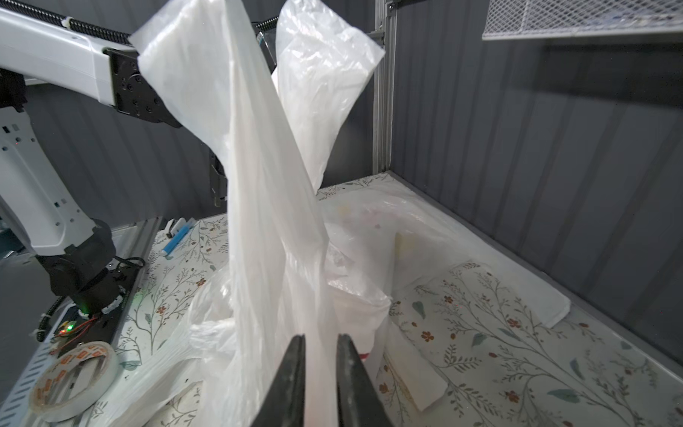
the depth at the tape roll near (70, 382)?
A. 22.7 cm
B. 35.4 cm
B
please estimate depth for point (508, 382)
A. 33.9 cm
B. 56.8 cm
A
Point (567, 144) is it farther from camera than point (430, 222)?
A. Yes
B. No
B
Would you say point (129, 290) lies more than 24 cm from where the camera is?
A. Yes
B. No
A
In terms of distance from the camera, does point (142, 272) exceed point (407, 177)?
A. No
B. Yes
A
